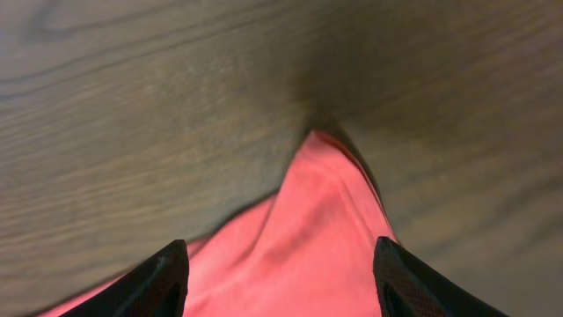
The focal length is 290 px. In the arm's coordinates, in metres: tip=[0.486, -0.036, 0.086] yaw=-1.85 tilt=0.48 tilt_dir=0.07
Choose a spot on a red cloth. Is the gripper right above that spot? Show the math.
Red cloth: at (282, 265)
Where the gripper would land: (304, 213)
Gap right in the image ≈ -0.015 m
Gap up in the image ≈ -0.035 m
Image right, in the arm's axes = (cos(yaw), sin(yaw)) = (cos(-1.85), sin(-1.85)) = (-0.276, -0.961)
Image up, in the arm's axes = (-sin(yaw), cos(yaw)) = (0.961, -0.276)
Move = gap right · image right + gap up · image up = -0.015 · (-0.276, -0.961) + (-0.035) · (0.961, -0.276) = (-0.029, 0.024) m
Goal = tip + move = (0.486, -0.036) + (-0.029, 0.024) = (0.457, -0.012) m
Distance to move = √((-0.029)² + 0.024²) = 0.038 m
Lined up (within 0.02 m)? 0.038 ≥ 0.02, so no
